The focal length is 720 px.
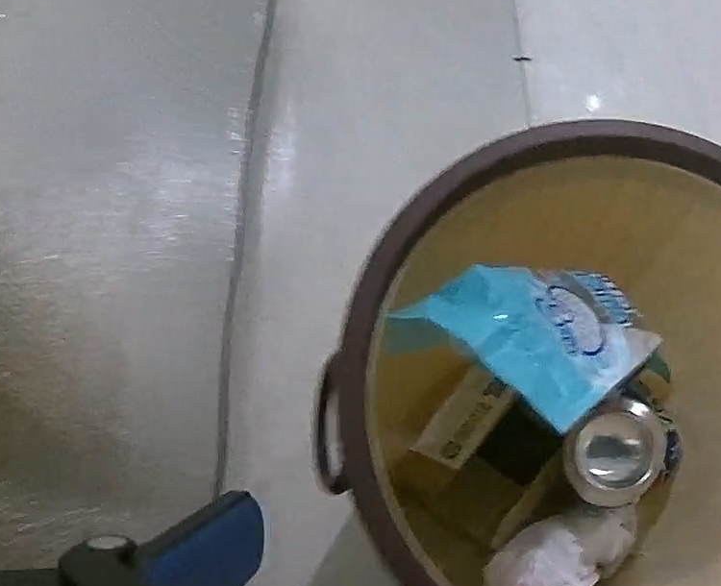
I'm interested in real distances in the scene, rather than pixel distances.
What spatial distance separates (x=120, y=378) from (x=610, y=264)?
257 mm

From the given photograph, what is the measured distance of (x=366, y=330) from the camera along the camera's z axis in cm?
27.4

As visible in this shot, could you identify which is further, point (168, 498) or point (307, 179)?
point (307, 179)

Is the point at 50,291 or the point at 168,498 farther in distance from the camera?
the point at 168,498

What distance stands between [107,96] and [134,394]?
148 mm

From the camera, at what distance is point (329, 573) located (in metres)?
0.490

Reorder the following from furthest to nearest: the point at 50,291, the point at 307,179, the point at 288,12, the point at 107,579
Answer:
1. the point at 288,12
2. the point at 307,179
3. the point at 50,291
4. the point at 107,579

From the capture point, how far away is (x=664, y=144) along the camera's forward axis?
1.003ft

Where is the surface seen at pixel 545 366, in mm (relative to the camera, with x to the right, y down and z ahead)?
(67, 27, 253)

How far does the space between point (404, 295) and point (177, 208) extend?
19.3 cm

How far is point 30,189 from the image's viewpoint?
250 millimetres

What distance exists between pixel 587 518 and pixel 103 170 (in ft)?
1.126

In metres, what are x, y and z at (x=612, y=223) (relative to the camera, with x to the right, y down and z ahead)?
(0.124, -0.036, 0.340)

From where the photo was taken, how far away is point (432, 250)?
0.298 m

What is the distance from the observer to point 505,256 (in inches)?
12.92

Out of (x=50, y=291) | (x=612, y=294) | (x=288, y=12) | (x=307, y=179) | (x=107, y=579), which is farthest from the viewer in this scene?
(x=288, y=12)

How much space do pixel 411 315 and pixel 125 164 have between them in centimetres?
16.6

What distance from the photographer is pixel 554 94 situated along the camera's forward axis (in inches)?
24.86

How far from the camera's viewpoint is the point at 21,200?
0.801 feet

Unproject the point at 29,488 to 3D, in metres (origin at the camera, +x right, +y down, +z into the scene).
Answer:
(-0.128, 0.070, 0.244)

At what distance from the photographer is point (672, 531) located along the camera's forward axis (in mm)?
432

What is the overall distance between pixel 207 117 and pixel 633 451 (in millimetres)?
347

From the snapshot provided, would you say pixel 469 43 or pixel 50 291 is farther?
pixel 469 43
